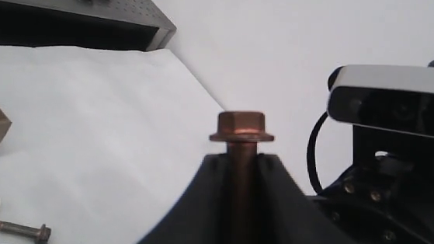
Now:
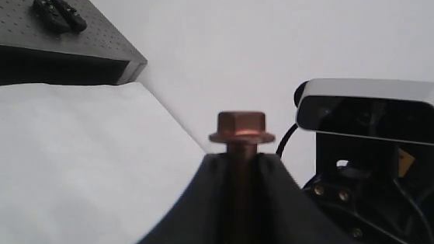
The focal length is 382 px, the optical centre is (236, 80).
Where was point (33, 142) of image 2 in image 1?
[68, 103]
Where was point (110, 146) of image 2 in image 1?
[141, 110]
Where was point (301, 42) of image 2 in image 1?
[336, 10]
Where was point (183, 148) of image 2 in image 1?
[211, 116]
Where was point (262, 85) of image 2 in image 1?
[293, 55]
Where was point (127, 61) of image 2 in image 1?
[157, 28]
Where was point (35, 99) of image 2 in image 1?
[68, 61]
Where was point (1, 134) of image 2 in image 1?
[37, 94]
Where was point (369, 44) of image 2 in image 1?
[409, 13]
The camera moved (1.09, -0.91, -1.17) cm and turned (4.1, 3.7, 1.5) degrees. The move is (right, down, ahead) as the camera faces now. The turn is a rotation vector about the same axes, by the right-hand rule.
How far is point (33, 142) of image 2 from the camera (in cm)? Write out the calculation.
Match in image 1: (68, 103)
Lens distortion: small
Corrected for the turn = (68, 103) rotated by (-4.1, -3.7, -1.5) degrees = (37, 137)
Disparity in y = 137 - 142 = -5 px, too small to triangulate
Depth: about 57.9 cm
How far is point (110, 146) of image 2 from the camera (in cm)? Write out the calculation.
Match in image 1: (141, 110)
Lens distortion: small
Corrected for the turn = (141, 110) rotated by (-4.1, -3.7, -1.5) degrees = (115, 141)
Disparity in x = 115 - 110 = 5 px, too small to triangulate
Depth: about 69.6 cm
